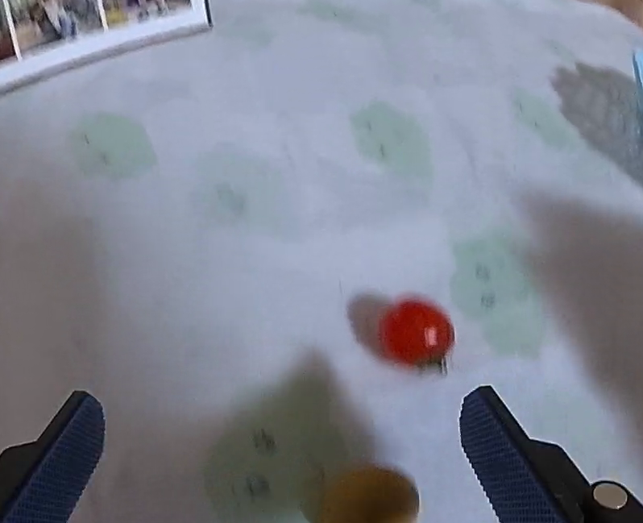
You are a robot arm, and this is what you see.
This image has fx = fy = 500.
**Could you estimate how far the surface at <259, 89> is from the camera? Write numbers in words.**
Twenty-nine centimetres

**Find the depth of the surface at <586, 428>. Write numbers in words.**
Seventeen centimetres

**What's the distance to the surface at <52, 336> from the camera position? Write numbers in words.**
Seventeen centimetres

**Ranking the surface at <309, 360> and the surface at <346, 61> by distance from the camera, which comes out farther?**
The surface at <346, 61>

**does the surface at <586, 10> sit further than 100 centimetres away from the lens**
No

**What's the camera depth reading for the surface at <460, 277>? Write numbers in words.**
Twenty-one centimetres

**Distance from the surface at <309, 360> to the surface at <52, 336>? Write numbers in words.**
Ten centimetres

